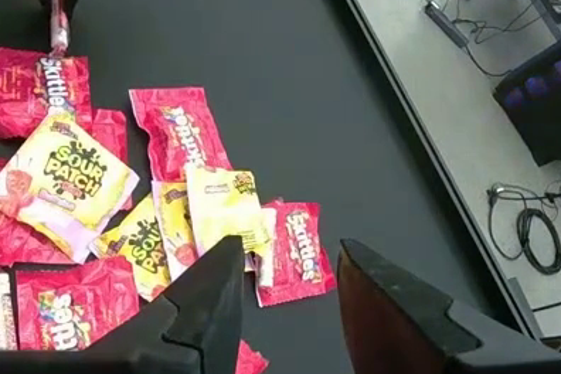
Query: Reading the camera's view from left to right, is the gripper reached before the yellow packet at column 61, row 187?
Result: no
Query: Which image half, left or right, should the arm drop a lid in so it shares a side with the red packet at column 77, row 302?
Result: left
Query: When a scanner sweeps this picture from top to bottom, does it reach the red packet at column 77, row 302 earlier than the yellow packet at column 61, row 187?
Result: no
